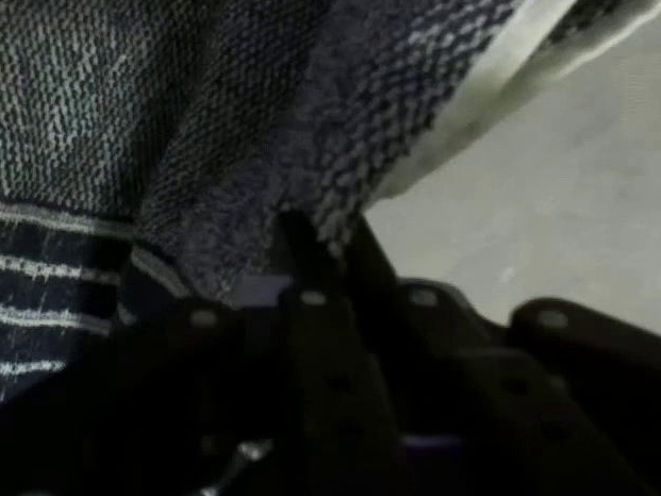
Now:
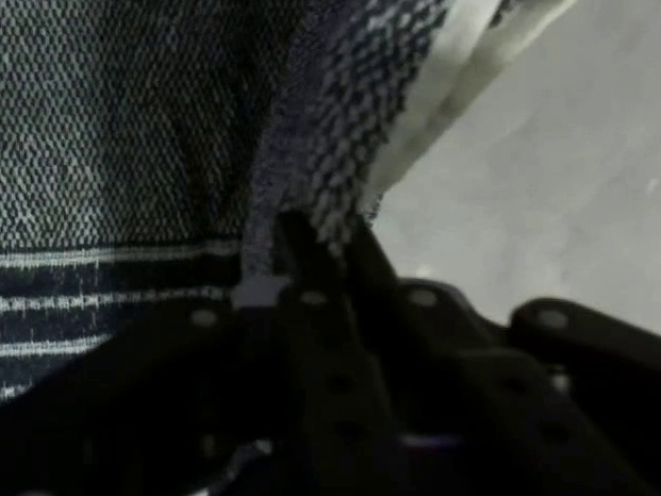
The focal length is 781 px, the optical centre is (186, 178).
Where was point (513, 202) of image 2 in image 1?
hidden
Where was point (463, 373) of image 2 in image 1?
on the gripper
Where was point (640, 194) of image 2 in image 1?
[498, 279]
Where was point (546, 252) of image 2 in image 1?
hidden
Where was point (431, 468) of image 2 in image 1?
on the gripper
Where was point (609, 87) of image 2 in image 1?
[488, 158]
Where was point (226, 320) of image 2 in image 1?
on the gripper
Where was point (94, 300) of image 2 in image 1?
out of view
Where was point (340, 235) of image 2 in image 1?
on the gripper
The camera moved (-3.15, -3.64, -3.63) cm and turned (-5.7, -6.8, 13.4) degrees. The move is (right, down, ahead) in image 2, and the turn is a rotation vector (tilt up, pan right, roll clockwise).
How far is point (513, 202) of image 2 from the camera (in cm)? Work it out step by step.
Same point in image 1: hidden, so can't triangulate
Estimated depth ≈ 37.4 cm
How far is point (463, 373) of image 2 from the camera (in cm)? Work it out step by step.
Same point in image 1: it moves with the camera, so can't triangulate
Estimated depth ≈ 10.1 cm
